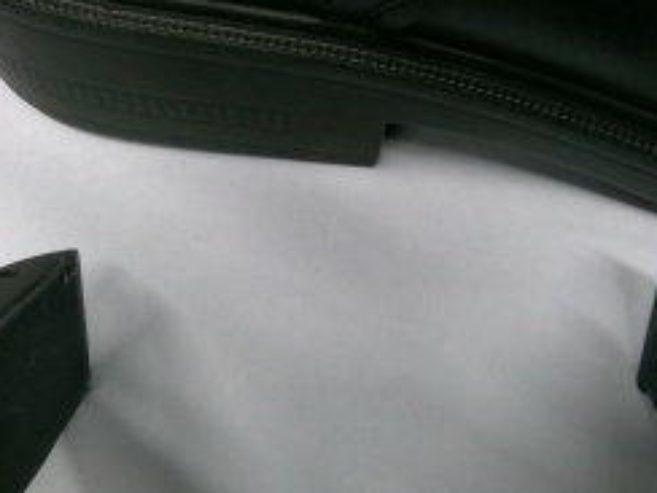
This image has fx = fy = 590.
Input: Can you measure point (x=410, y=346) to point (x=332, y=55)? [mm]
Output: It's about 53mm.
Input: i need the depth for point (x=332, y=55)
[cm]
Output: 9.0cm from the camera.
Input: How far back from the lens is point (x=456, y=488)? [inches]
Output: Maybe 3.9in.
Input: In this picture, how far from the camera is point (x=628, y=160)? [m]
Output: Approximately 0.102m.
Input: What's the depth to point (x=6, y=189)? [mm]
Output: Estimated at 116mm.
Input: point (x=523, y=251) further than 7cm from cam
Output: Yes
